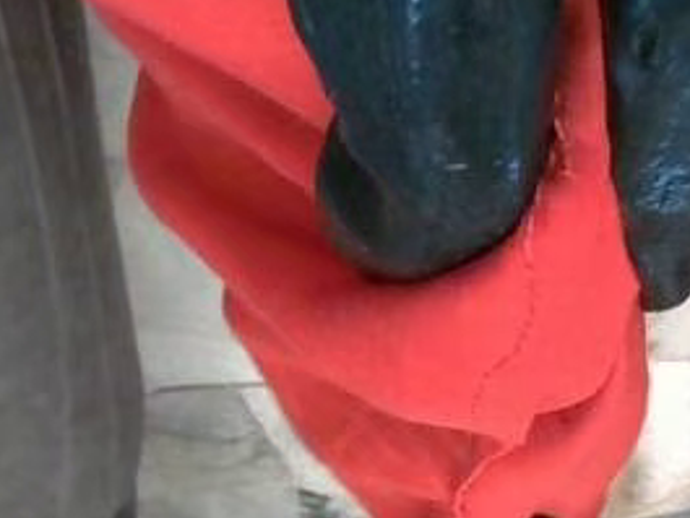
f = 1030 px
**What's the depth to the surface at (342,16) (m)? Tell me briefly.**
It's 0.062m away.

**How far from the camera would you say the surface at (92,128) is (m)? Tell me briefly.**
About 0.563m.

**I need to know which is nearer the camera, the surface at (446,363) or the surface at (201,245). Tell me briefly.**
The surface at (446,363), I think.

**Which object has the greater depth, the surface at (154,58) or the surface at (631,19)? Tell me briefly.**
The surface at (154,58) is deeper.

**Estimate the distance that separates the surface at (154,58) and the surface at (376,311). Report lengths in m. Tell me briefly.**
0.052m or so.

